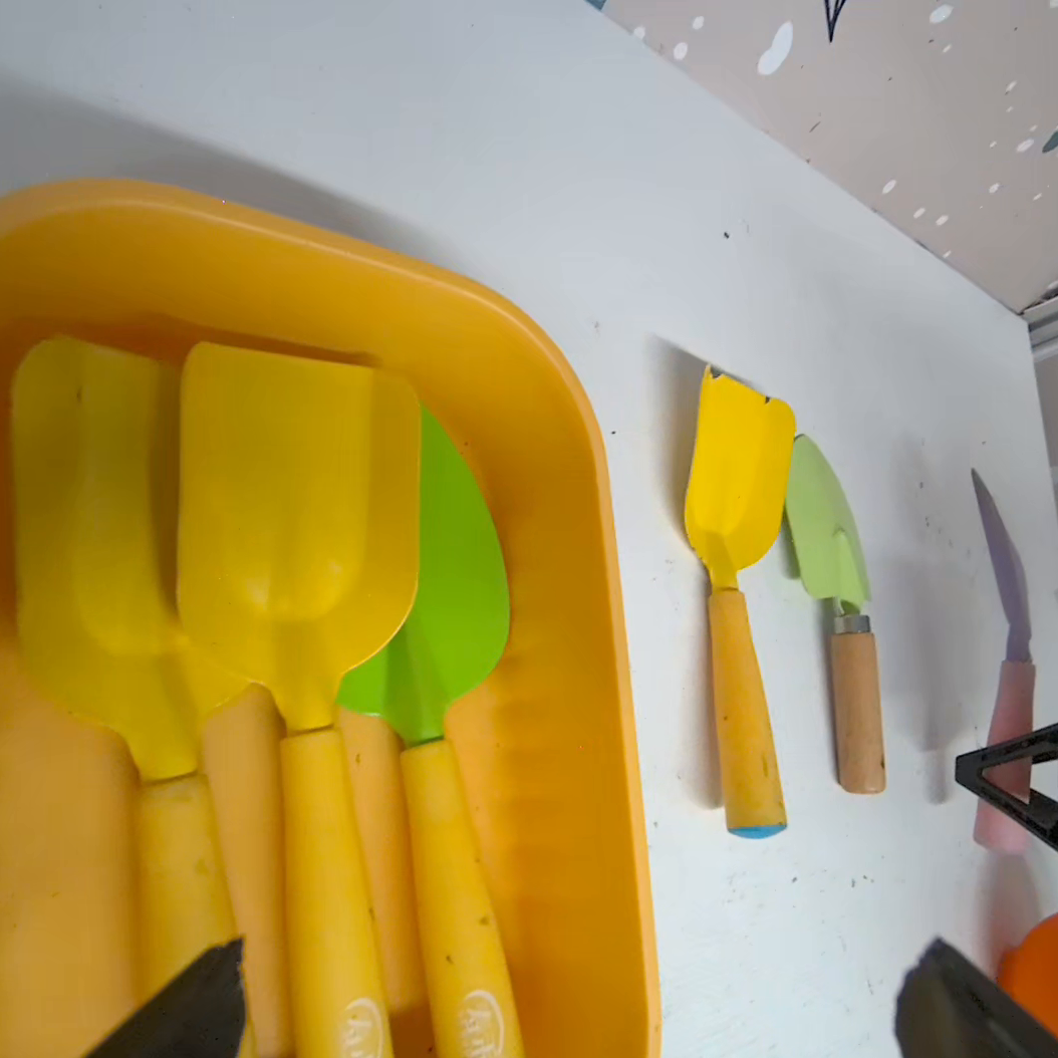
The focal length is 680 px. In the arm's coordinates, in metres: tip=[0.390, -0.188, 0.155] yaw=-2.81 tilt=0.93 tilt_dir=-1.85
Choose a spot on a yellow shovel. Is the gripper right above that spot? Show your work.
Yellow shovel: at (301, 433)
Going straight down, the gripper lands at: (319, 876)
Error right in the image ≈ -0.020 m
Error up in the image ≈ 0.114 m
Image right, in the arm's axes = (cos(yaw), sin(yaw)) = (cos(-2.81), sin(-2.81)) = (-0.946, -0.326)
Image up, in the arm's axes = (-sin(yaw), cos(yaw)) = (0.326, -0.946)
Move = error right · image right + error up · image up = -0.020 · (-0.946, -0.326) + 0.114 · (0.326, -0.946) = (0.056, -0.101) m
Target = tip + move = (0.390, -0.188) + (0.056, -0.101) = (0.446, -0.289) m
Distance to move = √(0.056² + (-0.101)²) = 0.115 m
Lined up (within 0.02 m)? 0.115 ≥ 0.02, so no
